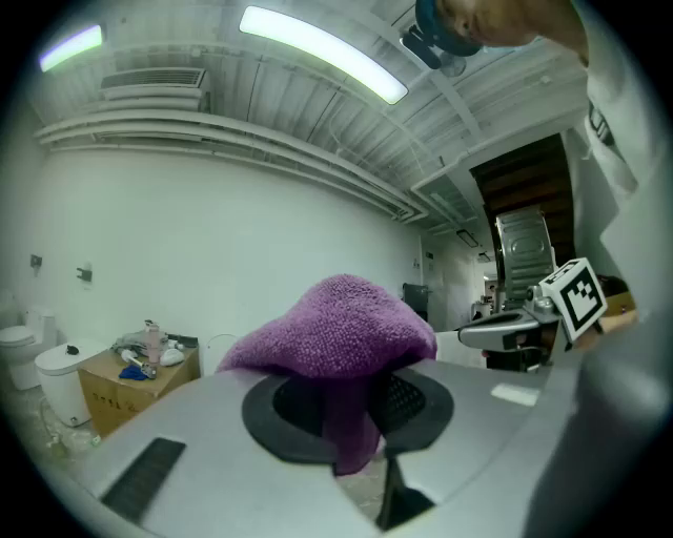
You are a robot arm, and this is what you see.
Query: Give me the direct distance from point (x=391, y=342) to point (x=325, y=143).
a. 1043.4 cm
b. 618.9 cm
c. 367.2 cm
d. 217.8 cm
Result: d
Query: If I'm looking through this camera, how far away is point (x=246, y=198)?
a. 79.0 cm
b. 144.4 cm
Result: b
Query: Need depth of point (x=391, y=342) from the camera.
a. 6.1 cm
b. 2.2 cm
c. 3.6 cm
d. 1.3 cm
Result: a
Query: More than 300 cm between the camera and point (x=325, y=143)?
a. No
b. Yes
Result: a
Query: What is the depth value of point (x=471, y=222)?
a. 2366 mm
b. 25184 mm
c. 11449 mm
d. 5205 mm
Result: a
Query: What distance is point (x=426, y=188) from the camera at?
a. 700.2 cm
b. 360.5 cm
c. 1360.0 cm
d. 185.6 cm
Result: d
